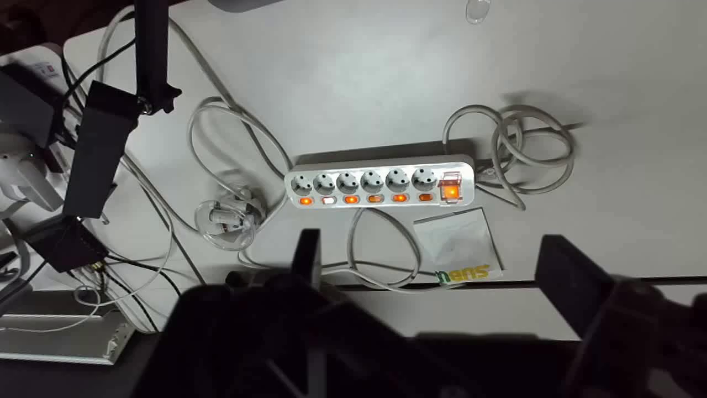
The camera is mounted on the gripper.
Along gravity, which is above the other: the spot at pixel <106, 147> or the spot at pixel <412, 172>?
The spot at pixel <106, 147>
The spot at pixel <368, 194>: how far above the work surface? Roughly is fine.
43 mm
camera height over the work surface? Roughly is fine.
583 mm
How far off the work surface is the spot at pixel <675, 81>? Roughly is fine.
0 mm
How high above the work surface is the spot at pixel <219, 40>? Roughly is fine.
0 mm
